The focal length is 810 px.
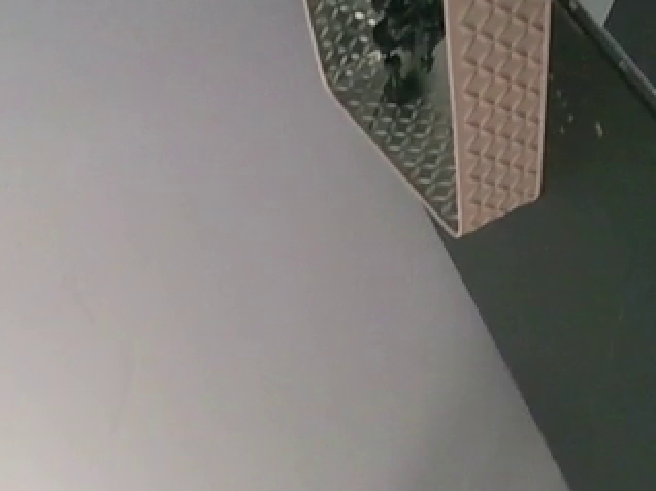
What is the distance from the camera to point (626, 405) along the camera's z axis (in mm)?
465

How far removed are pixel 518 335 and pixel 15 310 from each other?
40.0cm

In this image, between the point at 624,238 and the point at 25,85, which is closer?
the point at 624,238

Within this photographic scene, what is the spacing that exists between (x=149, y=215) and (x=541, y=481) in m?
0.403

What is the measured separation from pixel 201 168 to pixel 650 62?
45.3 cm

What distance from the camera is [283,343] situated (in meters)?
0.674

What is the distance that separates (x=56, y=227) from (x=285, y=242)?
0.191m

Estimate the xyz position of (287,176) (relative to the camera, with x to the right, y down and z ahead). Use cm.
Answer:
(-3.5, -5.7, 69.6)

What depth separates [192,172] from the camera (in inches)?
27.06

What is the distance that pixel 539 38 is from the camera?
14.54 inches

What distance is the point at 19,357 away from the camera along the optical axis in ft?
2.120

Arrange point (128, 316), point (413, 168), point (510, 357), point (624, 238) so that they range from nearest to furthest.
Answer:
1. point (624, 238)
2. point (413, 168)
3. point (510, 357)
4. point (128, 316)

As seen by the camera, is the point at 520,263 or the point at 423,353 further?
the point at 423,353

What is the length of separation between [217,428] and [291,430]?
0.062 m

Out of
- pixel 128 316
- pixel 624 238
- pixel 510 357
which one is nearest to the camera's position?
pixel 624 238

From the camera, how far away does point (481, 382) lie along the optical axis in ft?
2.259

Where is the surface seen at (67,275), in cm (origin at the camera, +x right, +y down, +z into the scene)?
(-21.6, 2.5, 66.2)

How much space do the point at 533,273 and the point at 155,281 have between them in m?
0.316

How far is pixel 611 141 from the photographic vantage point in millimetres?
363

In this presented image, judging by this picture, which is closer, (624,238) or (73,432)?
(624,238)

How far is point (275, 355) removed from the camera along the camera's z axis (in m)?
0.671

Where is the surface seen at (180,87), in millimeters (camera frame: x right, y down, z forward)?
(-125, -132, 697)

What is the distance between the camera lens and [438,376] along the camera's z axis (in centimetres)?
68.5
